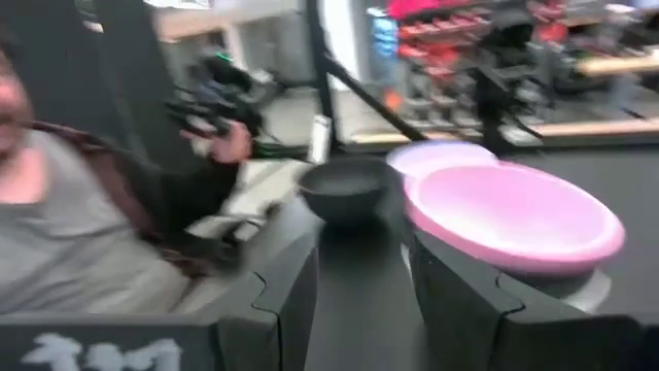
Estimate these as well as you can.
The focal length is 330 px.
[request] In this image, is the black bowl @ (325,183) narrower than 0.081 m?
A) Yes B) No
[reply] B
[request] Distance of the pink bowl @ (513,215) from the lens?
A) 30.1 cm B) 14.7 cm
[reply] A
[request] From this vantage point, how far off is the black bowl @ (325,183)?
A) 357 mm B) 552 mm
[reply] B
